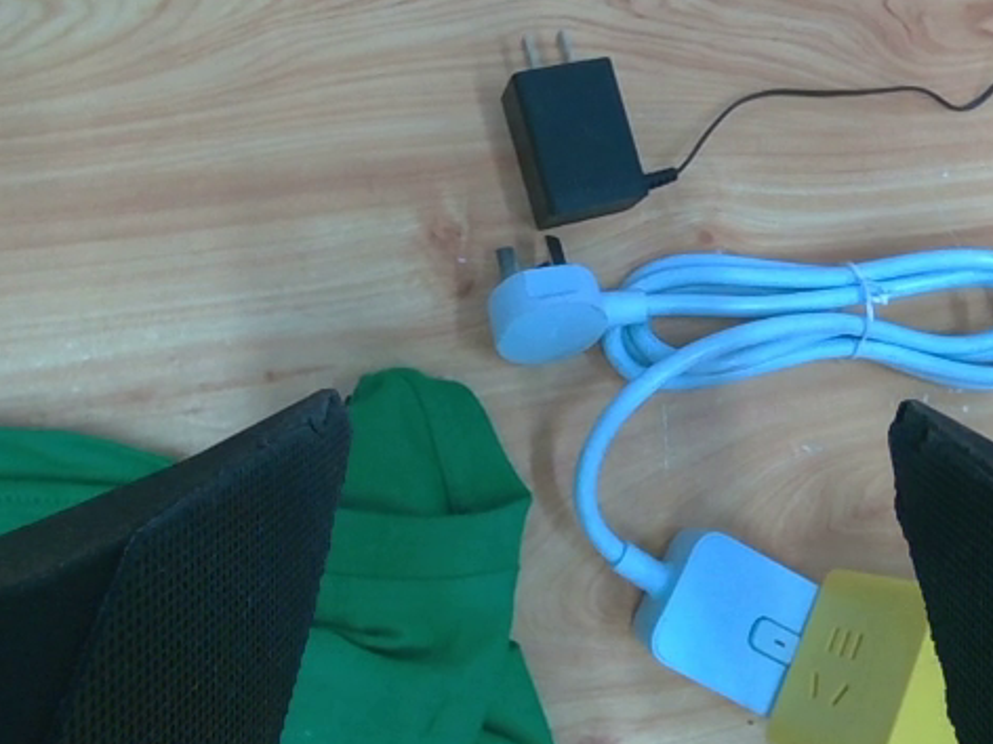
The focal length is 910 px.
Q1. Gripper needs to go left or right to reach the green cloth at pixel x=343, y=627?
A1. left

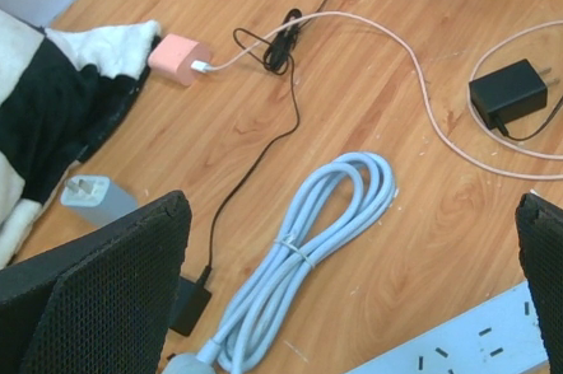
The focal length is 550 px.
Q2. Gripper needs to go left or right to reach the white power strip at pixel x=438, y=372?
A2. right

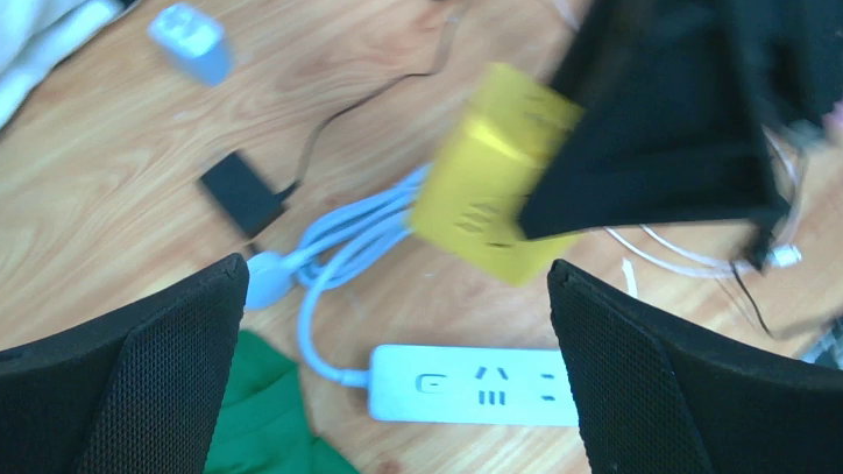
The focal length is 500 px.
Q3. Gripper needs to go left or right to reach the plug?
A3. left

